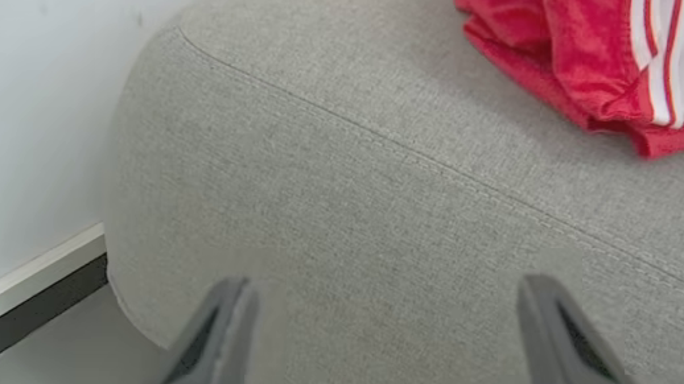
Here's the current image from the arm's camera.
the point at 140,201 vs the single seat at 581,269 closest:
the single seat at 581,269
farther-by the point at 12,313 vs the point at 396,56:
19.1 centimetres
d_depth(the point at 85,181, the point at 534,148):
26.1 centimetres
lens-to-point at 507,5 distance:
35.5 centimetres
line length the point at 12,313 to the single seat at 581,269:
48.4 centimetres
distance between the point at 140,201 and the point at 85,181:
19.7 centimetres
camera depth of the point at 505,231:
31.0 centimetres
